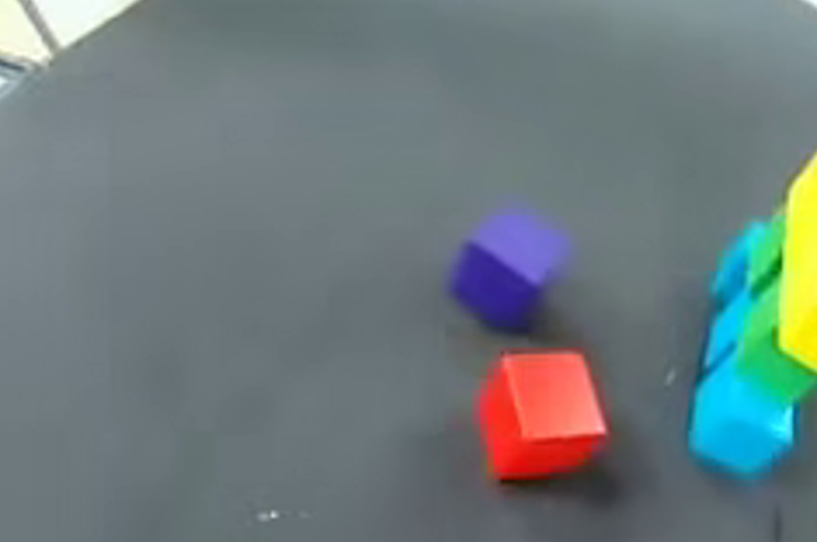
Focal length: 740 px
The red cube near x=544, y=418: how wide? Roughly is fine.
Somewhere near 39 millimeters.
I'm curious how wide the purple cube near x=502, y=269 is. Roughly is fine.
32 millimeters
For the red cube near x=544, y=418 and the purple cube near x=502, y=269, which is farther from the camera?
That's the purple cube.
